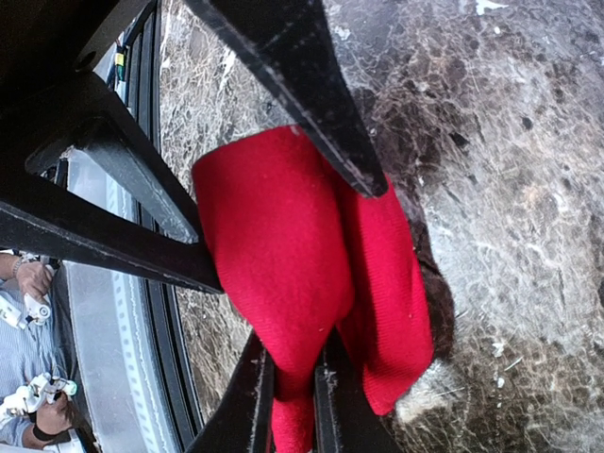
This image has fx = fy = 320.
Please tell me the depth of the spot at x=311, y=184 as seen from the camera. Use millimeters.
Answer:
71 millimetres
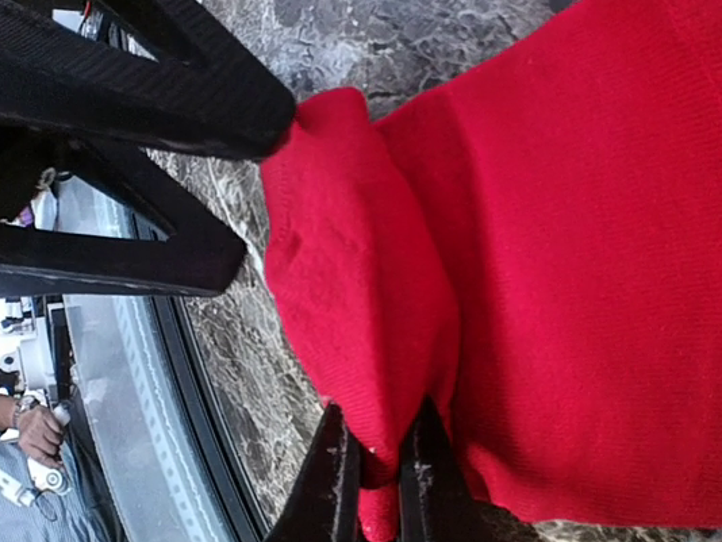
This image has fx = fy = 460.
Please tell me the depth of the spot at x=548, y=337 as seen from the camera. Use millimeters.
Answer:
68 millimetres
